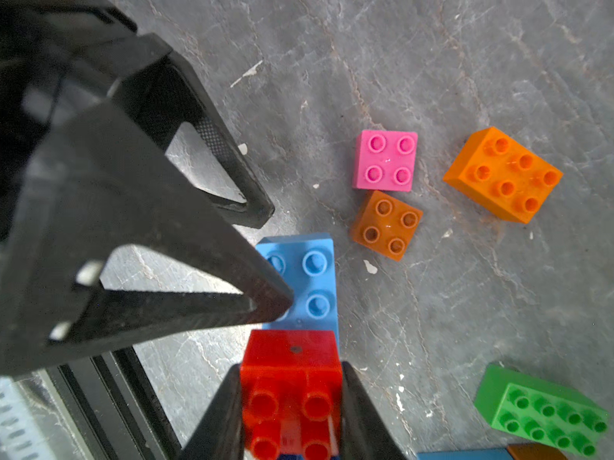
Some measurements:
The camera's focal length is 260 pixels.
Moving from the pink brick near (385, 149) to the green brick near (525, 406), does the horizontal pixel coordinate increase?
Answer: yes
Which direction, left or right, is a sideways-moving arm going if it passes over the green brick near (525, 406) before the blue brick near (300, 256)?
Answer: left
